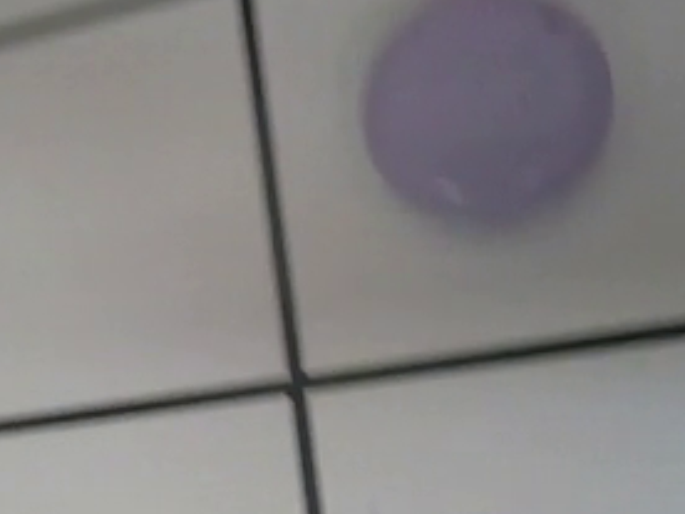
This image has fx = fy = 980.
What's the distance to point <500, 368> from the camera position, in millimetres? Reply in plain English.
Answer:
The camera sees point <500, 368> at a depth of 214 mm.
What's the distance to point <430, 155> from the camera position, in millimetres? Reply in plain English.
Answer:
The camera sees point <430, 155> at a depth of 209 mm.
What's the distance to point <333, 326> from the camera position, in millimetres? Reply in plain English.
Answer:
The camera sees point <333, 326> at a depth of 221 mm.
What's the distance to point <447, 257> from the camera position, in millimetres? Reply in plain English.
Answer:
The camera sees point <447, 257> at a depth of 220 mm.
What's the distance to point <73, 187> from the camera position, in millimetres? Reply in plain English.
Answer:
The camera sees point <73, 187> at a depth of 237 mm.
